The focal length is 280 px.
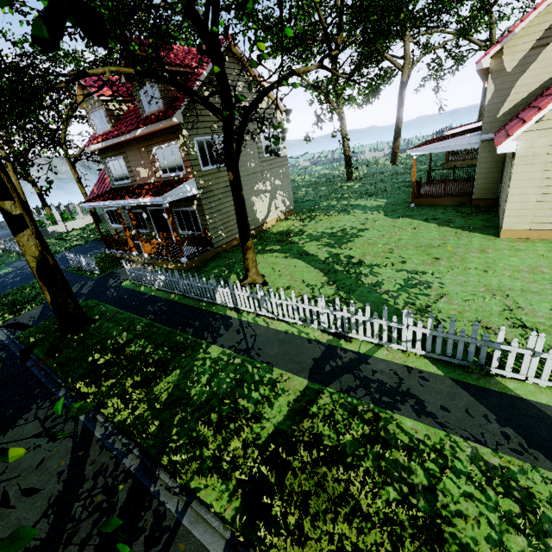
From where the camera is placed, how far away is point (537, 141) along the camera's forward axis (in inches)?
347

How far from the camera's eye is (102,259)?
55.0 ft

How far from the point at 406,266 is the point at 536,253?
155 inches

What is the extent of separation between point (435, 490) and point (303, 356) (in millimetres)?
3357

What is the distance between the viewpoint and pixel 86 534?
4148mm

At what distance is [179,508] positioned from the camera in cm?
427

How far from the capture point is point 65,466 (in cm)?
521

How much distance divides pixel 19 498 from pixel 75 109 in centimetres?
927

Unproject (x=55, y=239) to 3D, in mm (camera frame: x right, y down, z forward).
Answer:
(-21907, -3644, 27438)

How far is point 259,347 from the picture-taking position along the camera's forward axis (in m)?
7.22

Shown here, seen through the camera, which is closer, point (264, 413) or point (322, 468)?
point (322, 468)

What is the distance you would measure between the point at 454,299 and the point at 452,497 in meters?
5.05

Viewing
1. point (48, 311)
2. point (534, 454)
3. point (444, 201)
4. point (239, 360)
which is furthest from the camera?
point (444, 201)

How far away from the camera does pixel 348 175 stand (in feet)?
94.7

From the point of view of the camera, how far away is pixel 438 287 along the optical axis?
8.12 meters

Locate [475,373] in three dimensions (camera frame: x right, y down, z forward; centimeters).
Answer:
(391, 190, 540)

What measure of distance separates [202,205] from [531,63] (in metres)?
15.2

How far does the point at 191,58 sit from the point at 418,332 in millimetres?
14915

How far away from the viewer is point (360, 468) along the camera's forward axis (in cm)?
420

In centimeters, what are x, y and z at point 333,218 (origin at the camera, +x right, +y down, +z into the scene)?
(353, -353, 1697)

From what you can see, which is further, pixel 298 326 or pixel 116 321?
pixel 116 321

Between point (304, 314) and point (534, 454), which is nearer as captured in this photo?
point (534, 454)

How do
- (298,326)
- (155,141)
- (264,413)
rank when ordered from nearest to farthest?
(264,413) < (298,326) < (155,141)
